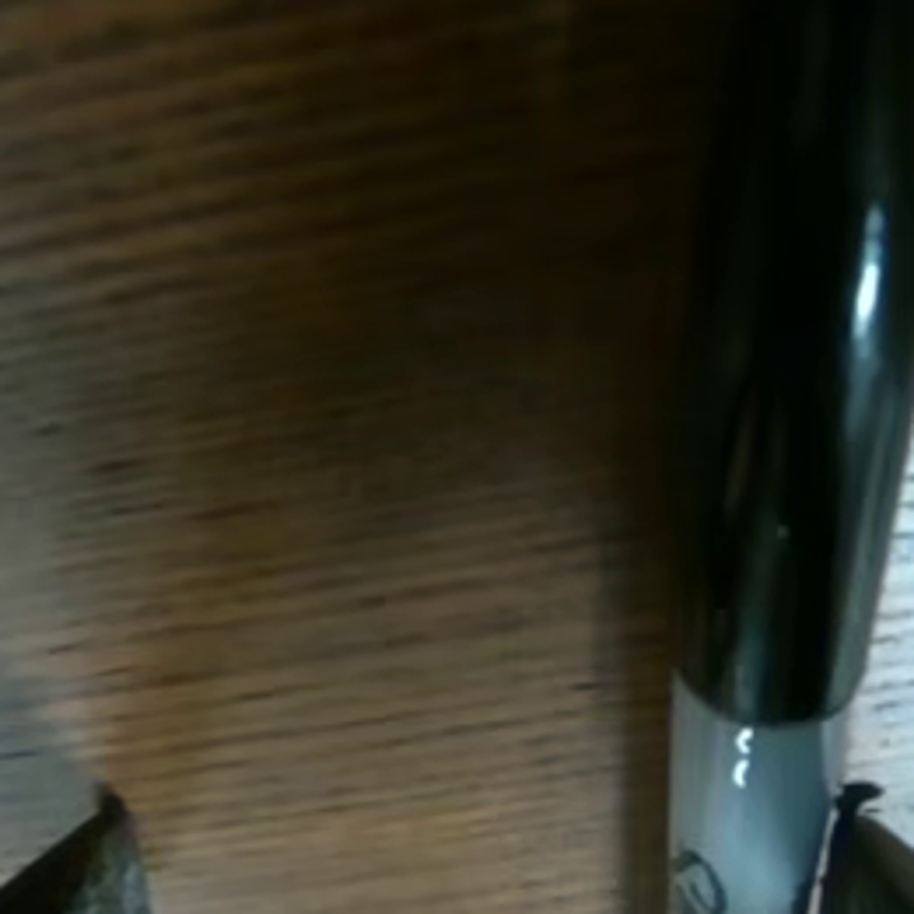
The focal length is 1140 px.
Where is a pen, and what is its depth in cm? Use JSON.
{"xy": [828, 176], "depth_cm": 5.9}
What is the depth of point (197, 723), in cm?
8.9
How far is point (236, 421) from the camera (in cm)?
7.3
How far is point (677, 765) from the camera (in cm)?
8.9
